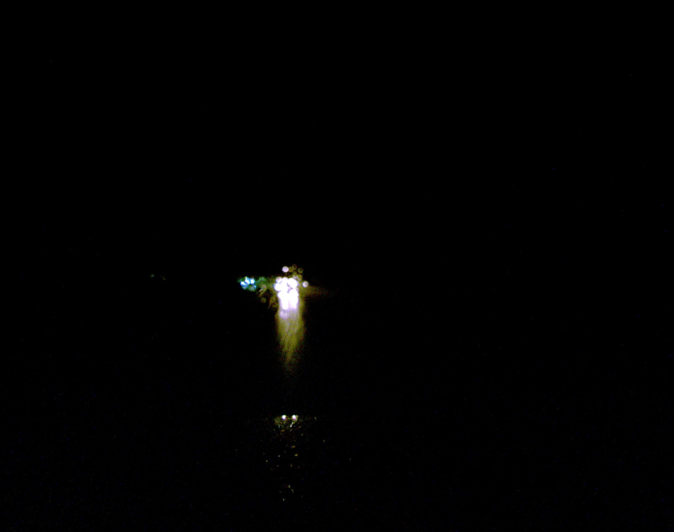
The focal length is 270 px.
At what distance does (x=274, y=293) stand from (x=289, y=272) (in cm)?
3106

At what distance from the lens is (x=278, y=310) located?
13474 mm

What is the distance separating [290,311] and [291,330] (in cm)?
464

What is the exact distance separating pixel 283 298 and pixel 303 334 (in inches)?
503

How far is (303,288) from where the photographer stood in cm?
3242

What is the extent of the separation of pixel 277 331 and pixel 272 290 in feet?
80.8

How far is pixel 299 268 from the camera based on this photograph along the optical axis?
169ft

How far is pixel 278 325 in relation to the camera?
9.18 meters

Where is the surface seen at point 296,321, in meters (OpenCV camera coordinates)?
(-1.53, 2.07, 9.87)

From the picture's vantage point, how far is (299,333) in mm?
7726

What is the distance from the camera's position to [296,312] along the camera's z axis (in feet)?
40.5

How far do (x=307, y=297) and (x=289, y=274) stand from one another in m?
36.1

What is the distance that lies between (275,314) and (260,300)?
16.2 feet

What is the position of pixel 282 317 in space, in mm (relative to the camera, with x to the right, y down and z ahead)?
(-2283, 2147, 11090)

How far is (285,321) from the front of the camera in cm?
1014

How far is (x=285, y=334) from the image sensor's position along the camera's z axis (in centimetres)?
763

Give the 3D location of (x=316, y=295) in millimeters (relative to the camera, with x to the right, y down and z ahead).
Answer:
(-1681, 2411, 21871)

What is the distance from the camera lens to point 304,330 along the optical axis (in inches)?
322
